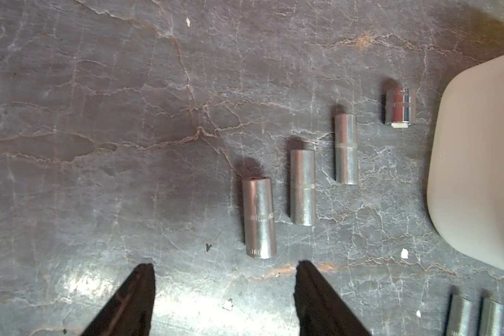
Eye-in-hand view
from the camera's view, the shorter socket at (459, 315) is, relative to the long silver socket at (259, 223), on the right.
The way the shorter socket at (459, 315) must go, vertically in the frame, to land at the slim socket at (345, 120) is up.
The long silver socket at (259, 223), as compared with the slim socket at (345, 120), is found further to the left in the image.
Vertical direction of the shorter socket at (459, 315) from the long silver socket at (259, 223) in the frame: down
